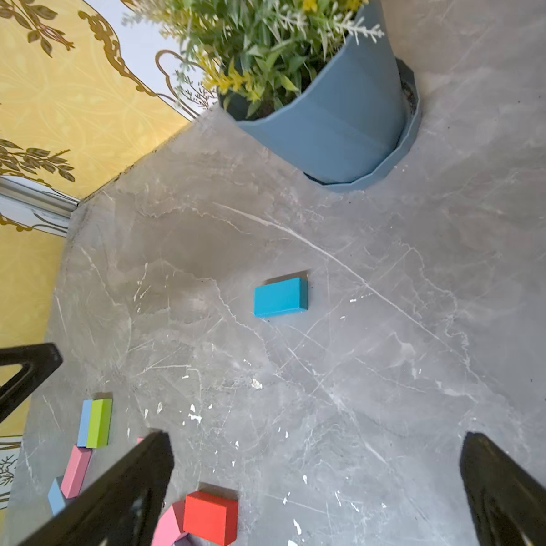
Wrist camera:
Q: Could you tell me the side and height adjustment to line the gripper up with the red block seen at <210, 513>? No need to be exact.
A: left by 10 cm; down by 24 cm
Q: So if I just push forward from here, do I pass within 4 cm of the light blue block seen at <283, 298>? Reply YES or NO.
A: NO
Q: What advance is still needed to bring the fingertips level with the red block seen at <210, 513>? No need to be exact.
A: 11 cm
Q: depth of the light blue block seen at <283, 298>
No need to be exact.
A: 31 cm
